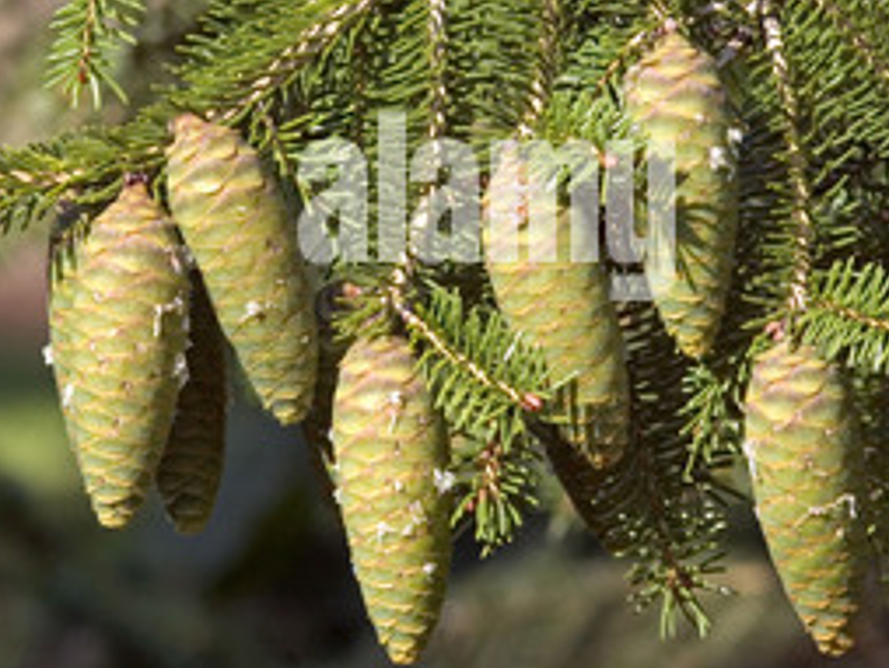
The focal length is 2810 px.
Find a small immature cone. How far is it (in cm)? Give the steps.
Pixel: (120, 347)
Opposite edges: (110, 526), (127, 183)
Apparent size = sqrt((127 - 110)^2 + (526 - 183)^2) = 343 px
Physical size: about 7.8 cm
Depth = focal length * physical size / apparent size = 2810 * 7.8 / 343 = 63.9 cm
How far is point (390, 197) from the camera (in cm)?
66.7
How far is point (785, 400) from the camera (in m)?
0.639
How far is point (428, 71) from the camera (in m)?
0.679
